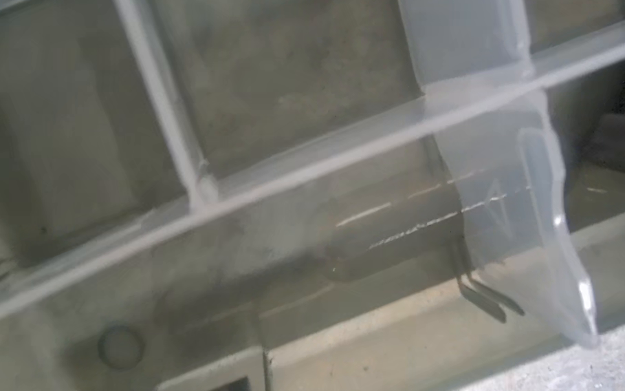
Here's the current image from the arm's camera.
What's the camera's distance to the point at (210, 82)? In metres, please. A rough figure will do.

Maybe 0.14 m.

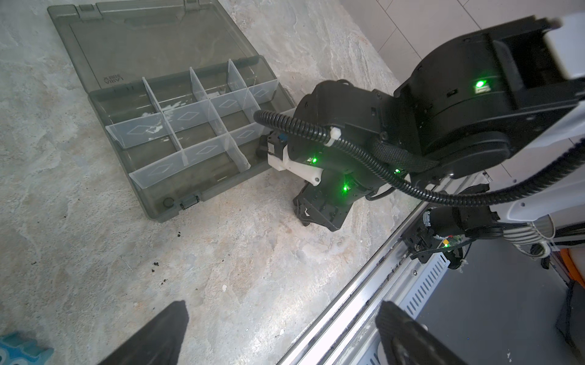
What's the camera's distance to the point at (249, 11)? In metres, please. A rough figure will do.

Maybe 0.51 m.

